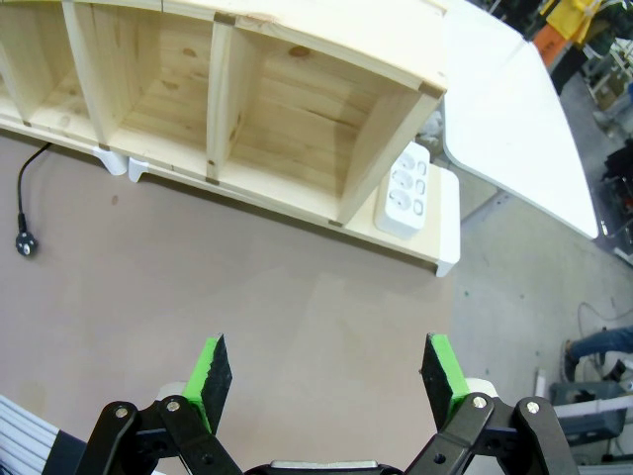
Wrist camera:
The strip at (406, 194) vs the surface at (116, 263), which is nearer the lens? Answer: The surface at (116, 263).
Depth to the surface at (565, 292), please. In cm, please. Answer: 196.4 cm.
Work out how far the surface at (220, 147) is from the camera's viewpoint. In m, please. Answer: 0.433 m.
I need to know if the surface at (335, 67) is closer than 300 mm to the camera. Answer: Nope.
